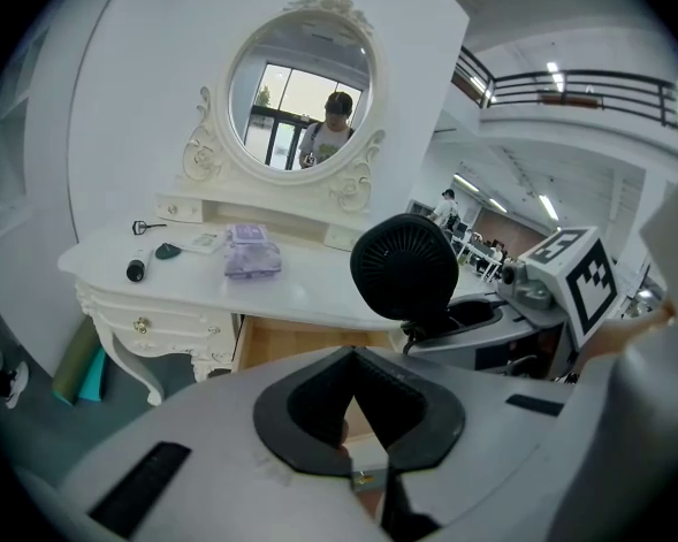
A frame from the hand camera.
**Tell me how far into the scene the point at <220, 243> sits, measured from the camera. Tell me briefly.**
Approximately 37.7 cm.

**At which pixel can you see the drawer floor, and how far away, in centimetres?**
<287, 343>, 37.5 cm

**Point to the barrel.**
I can't tell, because I don't see any barrel.

